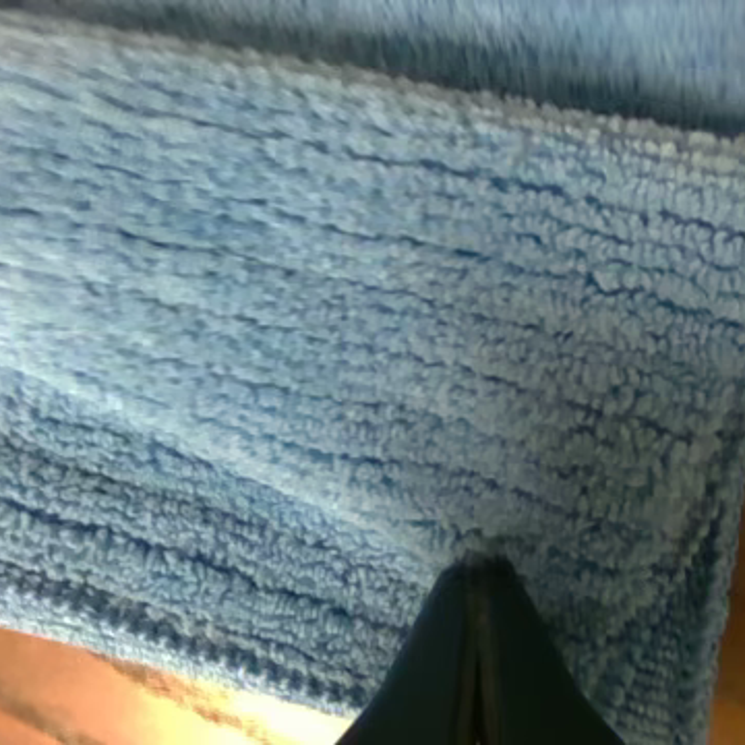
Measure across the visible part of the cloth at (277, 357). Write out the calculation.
Physical span ≈ 9.9 cm
Edges: (220, 680), (330, 67)
Span in pixels = √((330 − 220)² + (680 − 67)²) = 623 px
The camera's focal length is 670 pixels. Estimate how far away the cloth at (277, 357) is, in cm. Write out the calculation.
Depth = focal length × physical span / span in pixels = 670 × 9.9 / 623 = 10.6 cm
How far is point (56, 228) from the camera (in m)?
0.109
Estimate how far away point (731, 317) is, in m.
0.097
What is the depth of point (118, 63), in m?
0.104
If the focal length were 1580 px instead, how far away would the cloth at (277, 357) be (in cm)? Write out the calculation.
Depth = focal length × physical span / span in pixels = 1580 × 9.9 / 623 = 25.1 cm
